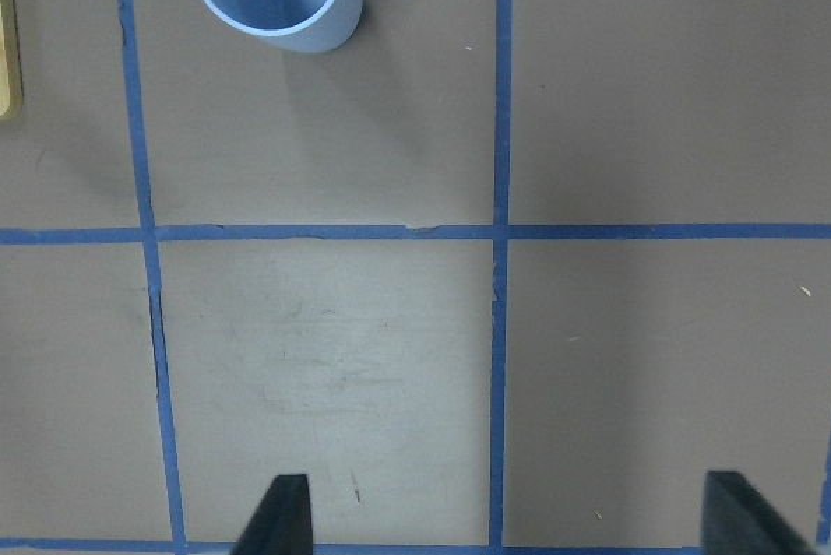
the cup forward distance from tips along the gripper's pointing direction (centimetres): 27.3
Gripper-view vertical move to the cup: up
